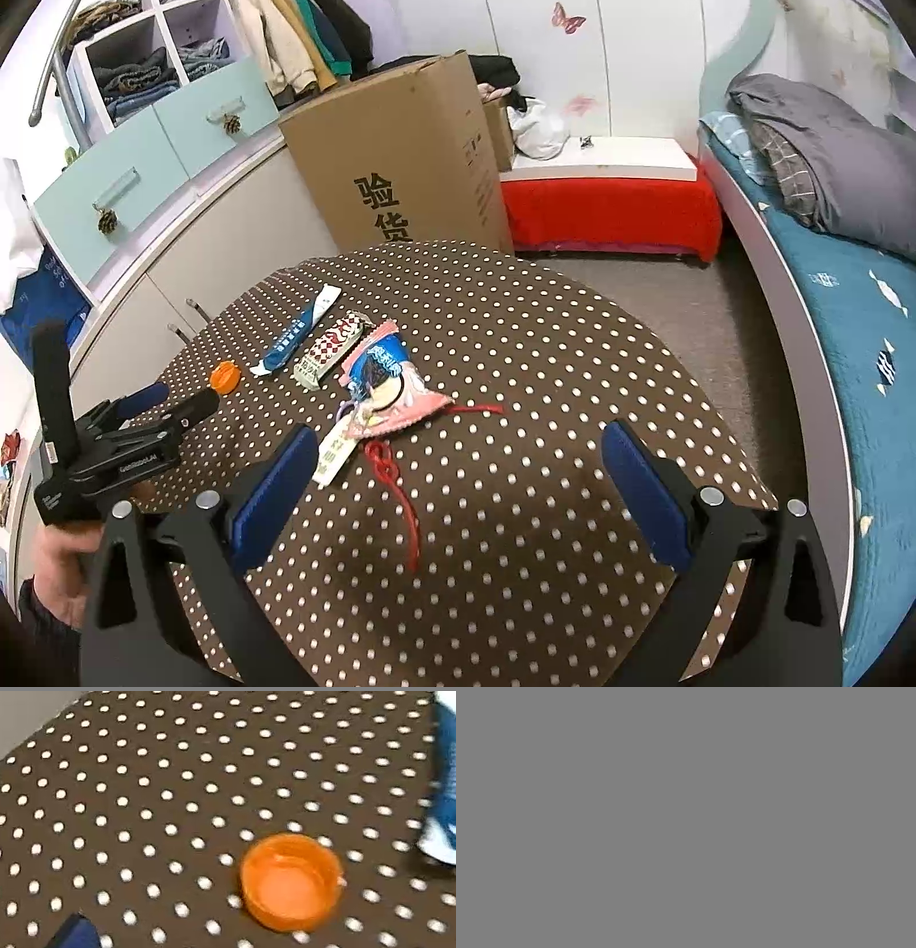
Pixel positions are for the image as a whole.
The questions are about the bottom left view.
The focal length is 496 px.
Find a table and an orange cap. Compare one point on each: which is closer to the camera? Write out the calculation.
Table: at (206, 766), depth ≈ 19.7 cm
Orange cap: at (288, 881), depth ≈ 15.8 cm
Depths: 15.8 < 19.7
Closer to the camera: orange cap
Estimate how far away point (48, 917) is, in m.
0.148
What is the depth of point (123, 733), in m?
0.209
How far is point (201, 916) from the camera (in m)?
0.153
